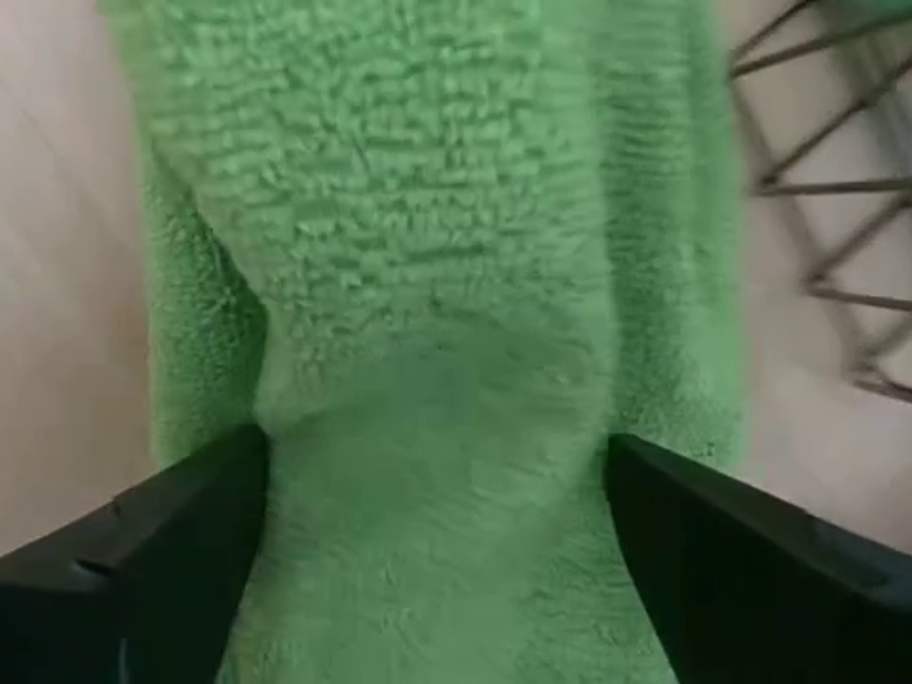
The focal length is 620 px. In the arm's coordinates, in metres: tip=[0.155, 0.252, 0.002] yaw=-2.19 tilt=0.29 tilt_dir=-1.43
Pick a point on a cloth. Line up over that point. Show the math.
Cloth: pixel (436, 428)
Spot straight below the gripper: (443, 448)
Offset right in the image ~ -0.004 m
Offset up in the image ~ 0.006 m
Image right, in the arm's axes = (cos(yaw), sin(yaw)) = (cos(-2.19), sin(-2.19)) = (-0.580, -0.814)
Image up, in the arm's axes = (-sin(yaw), cos(yaw)) = (0.814, -0.580)
Move = offset right * image right + offset up * image up = -0.004 * (-0.580, -0.814) + 0.006 * (0.814, -0.580) = (0.007, 0.000) m
Goal = tip + move = (0.155, 0.252) + (0.007, 0.000) = (0.162, 0.252) m
Distance to move = sqrt(0.007**2 + 0.000**2) = 0.007 m
Lined up already (within 0.02 m)? 0.007 < 0.02, so yes
